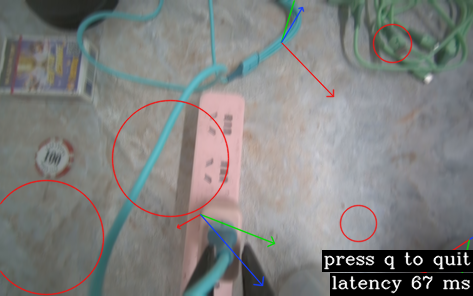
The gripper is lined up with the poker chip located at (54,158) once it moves 17.8 cm to the left and 1.0 cm up.
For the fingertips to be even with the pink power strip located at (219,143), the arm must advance 7.2 cm.
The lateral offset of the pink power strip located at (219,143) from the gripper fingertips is 0.9 cm to the left.
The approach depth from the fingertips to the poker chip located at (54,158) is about 8.7 cm.
